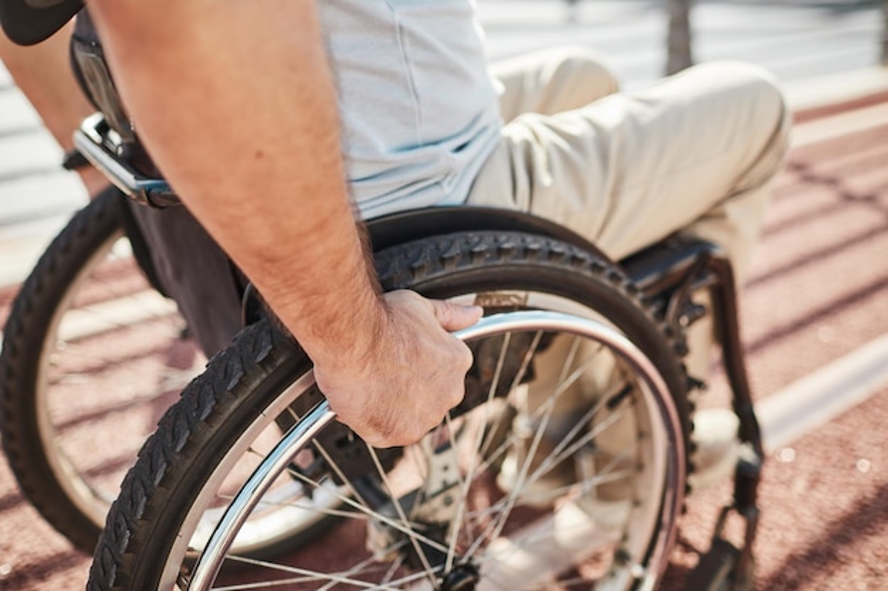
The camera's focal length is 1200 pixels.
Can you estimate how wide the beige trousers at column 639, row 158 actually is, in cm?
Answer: 38.0 centimeters
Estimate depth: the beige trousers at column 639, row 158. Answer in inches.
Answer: 64.0 inches
